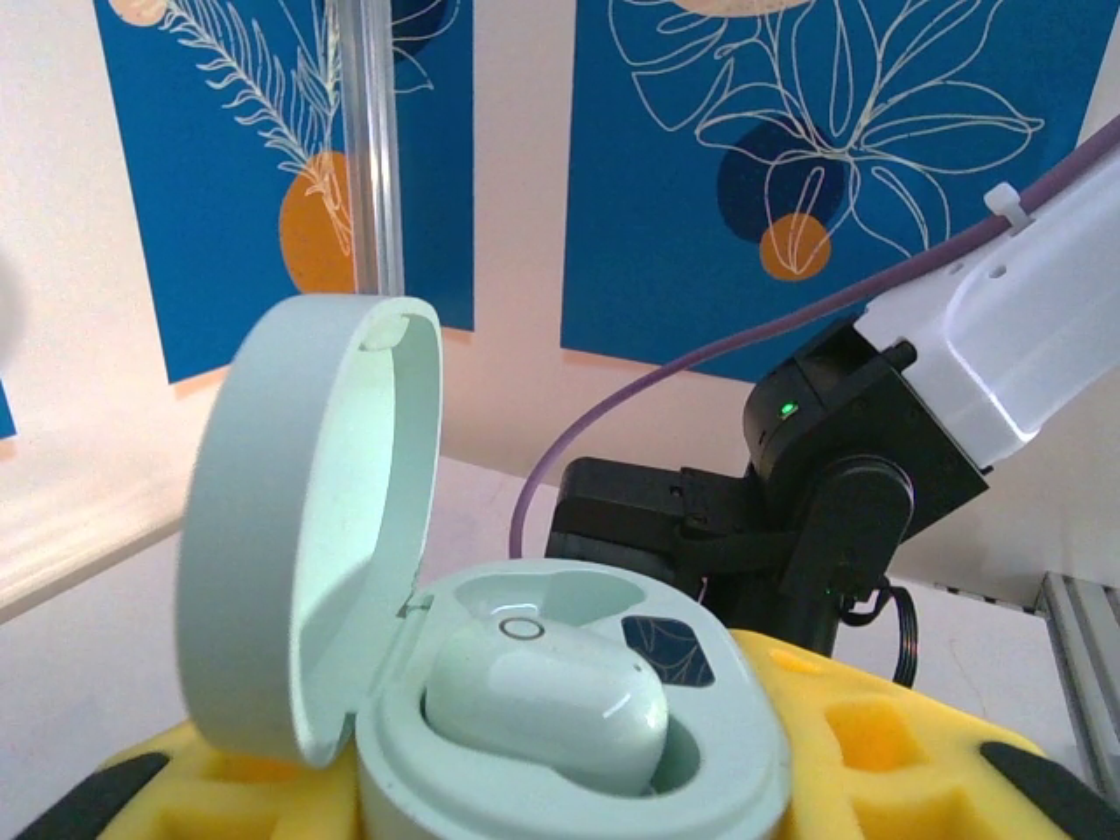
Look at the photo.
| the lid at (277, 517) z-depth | 5.7 cm |
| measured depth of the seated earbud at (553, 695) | 6.6 cm |
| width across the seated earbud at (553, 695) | 1.5 cm |
